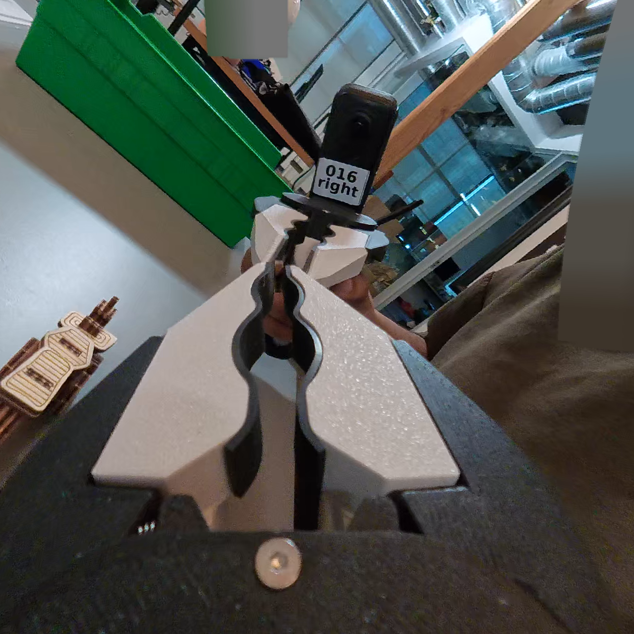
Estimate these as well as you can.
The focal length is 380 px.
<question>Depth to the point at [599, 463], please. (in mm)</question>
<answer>231 mm.</answer>
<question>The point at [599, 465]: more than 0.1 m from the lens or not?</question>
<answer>Yes.</answer>
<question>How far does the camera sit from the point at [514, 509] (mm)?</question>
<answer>64 mm.</answer>
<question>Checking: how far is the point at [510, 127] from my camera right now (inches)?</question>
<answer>174 in.</answer>
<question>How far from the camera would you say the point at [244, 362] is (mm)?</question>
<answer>92 mm.</answer>
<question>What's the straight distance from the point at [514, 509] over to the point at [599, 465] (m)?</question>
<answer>0.21 m.</answer>
